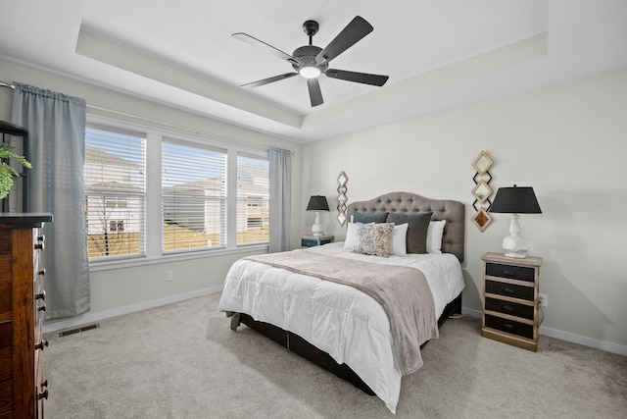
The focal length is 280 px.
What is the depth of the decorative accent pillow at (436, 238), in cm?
336.3
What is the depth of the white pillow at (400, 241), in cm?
322.5
